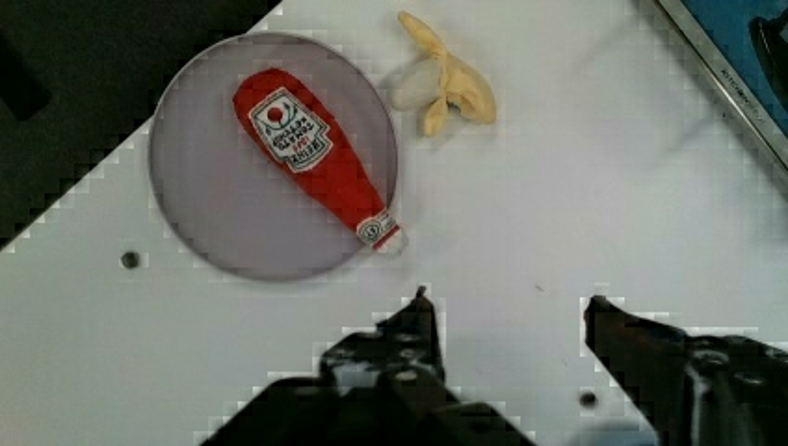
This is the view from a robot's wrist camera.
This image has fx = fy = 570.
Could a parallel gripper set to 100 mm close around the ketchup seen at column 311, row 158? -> Yes
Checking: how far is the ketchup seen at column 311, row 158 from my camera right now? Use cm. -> 53.2 cm
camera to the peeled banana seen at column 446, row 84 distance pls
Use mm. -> 555 mm
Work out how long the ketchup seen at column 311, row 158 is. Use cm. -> 21.8 cm
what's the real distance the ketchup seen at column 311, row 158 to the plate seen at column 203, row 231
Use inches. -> 5.3 in
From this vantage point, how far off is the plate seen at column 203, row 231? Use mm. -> 565 mm
